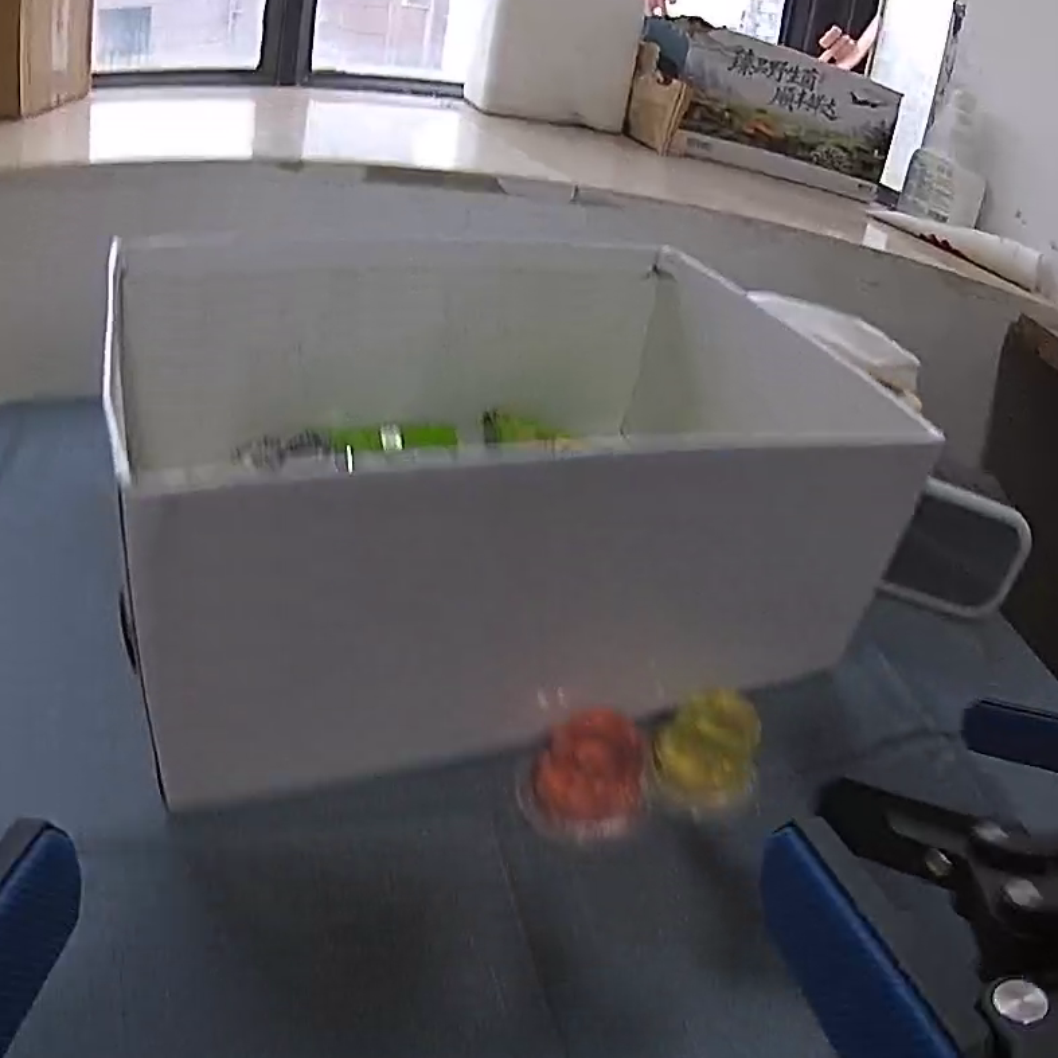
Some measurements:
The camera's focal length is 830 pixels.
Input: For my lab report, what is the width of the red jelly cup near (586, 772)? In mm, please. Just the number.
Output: 37
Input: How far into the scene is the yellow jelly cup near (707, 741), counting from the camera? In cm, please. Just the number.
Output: 26
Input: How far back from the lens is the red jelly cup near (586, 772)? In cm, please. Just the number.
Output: 25
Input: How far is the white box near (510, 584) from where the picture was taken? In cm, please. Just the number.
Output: 23
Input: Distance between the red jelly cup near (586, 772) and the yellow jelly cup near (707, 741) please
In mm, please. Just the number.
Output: 47
